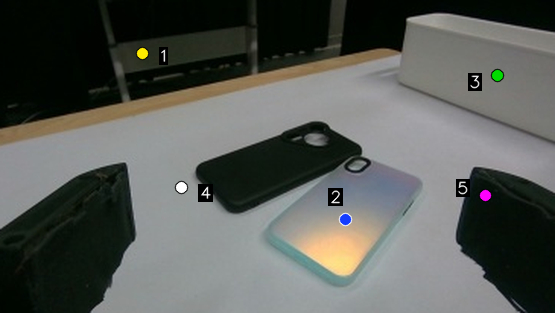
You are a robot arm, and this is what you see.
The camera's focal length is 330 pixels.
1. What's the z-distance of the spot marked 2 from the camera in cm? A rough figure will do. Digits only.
26
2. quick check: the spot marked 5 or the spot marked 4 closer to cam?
spot marked 5
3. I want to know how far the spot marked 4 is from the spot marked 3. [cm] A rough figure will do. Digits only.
39
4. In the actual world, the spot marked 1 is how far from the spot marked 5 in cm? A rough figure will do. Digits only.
177
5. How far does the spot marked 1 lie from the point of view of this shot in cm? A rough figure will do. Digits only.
161
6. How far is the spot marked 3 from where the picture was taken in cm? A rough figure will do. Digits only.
41
